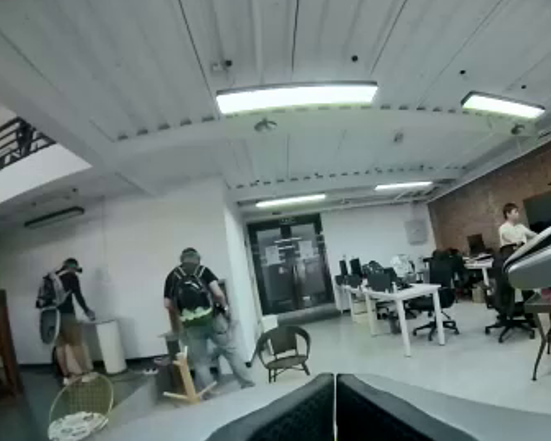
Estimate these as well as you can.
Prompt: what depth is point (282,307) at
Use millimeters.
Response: Approximately 5026 millimeters.

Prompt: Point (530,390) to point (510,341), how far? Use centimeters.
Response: Estimated: 106.8 centimeters.

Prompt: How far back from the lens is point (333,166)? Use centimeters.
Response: Its depth is about 418.0 centimeters.

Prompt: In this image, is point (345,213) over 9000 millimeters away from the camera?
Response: no

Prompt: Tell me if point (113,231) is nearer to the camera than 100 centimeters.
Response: no

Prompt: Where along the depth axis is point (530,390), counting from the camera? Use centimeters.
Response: Somewhere near 93.8 centimeters.

